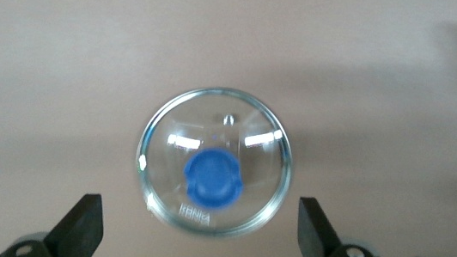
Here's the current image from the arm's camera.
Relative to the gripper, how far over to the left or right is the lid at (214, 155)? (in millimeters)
right: 3 mm
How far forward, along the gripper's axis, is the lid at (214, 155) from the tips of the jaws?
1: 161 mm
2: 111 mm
1
